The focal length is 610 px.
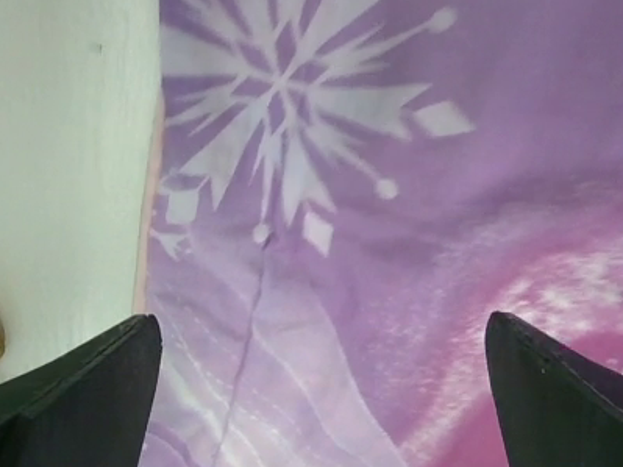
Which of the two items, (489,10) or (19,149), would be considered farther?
(19,149)

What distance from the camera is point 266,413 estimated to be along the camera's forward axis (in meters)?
0.268

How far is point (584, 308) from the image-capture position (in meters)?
0.227

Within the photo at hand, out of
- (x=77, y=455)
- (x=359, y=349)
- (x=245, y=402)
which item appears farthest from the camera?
(x=245, y=402)

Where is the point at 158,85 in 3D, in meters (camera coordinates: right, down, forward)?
(-0.050, -0.048, 0.201)

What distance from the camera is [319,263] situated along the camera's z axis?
228mm

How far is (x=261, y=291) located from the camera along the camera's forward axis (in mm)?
236

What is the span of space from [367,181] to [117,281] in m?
0.109

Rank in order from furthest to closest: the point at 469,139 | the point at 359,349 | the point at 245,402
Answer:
the point at 245,402
the point at 359,349
the point at 469,139

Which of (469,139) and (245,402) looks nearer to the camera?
(469,139)

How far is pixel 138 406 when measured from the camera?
0.133m

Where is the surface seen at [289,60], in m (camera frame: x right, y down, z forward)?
(-0.007, -0.054, 0.191)

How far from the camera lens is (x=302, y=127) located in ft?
0.662

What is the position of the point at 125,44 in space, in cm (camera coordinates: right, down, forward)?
(-5.9, -6.0, 19.6)

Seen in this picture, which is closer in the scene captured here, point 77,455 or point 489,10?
point 77,455

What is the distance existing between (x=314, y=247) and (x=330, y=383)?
0.066m

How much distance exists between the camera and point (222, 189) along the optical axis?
0.216 meters

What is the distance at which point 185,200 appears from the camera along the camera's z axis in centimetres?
22.0

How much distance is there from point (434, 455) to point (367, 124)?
15.8 centimetres

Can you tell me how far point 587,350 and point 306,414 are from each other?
0.391ft

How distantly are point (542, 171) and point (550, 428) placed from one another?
11.6 centimetres

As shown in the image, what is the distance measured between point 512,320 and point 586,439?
1.73 inches

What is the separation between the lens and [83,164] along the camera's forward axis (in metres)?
0.219
